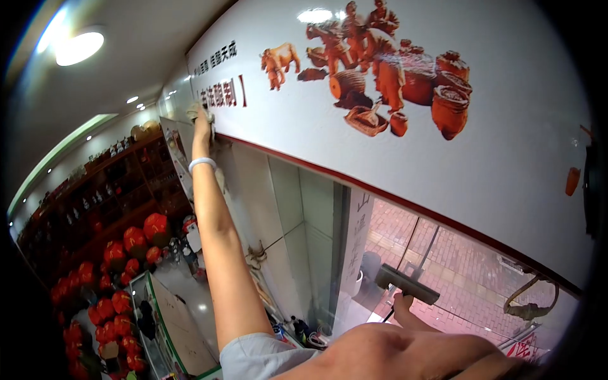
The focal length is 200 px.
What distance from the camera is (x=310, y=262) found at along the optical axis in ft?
3.84

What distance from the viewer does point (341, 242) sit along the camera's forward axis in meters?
0.88

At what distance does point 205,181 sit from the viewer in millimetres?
319

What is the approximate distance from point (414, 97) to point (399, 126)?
0.087 ft

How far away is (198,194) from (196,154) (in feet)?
0.35

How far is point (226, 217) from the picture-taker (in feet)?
1.01

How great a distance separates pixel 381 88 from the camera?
125mm

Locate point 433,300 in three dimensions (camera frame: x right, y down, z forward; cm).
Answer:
(37.5, 31.7, 39.6)

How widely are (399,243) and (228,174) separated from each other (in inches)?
125.58

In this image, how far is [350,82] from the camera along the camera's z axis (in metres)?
0.14

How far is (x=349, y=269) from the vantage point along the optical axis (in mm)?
1114

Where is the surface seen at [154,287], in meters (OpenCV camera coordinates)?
(-1.584, 1.048, 1.428)

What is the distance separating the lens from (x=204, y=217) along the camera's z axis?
0.930 feet

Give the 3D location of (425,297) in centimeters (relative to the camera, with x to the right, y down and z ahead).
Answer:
(36.0, 31.5, 41.9)

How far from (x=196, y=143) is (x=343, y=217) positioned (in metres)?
0.62

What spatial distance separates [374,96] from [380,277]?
0.55 meters

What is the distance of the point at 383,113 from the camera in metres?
0.13
